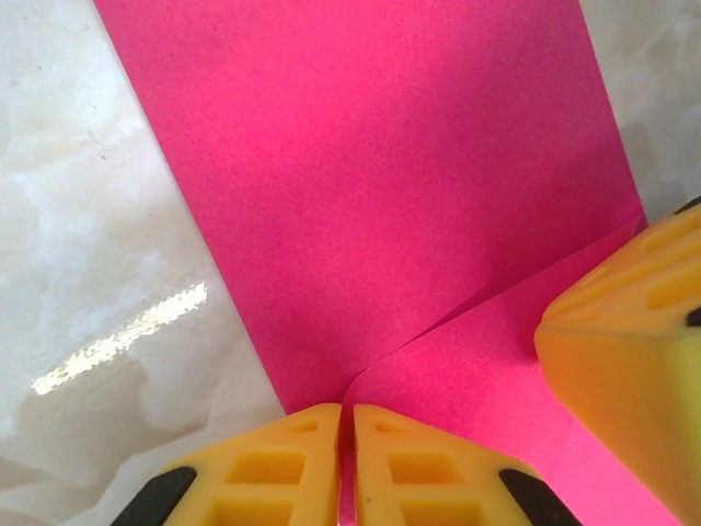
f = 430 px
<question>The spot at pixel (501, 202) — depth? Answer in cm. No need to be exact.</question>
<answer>Around 10 cm.</answer>
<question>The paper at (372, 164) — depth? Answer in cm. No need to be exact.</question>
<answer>Around 9 cm.</answer>
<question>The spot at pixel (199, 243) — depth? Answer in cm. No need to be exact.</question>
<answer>Around 9 cm.</answer>
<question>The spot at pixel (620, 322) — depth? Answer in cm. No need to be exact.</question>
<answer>Around 6 cm.</answer>
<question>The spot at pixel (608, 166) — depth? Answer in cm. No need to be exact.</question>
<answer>Around 10 cm.</answer>
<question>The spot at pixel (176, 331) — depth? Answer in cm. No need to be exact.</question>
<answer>Around 9 cm.</answer>
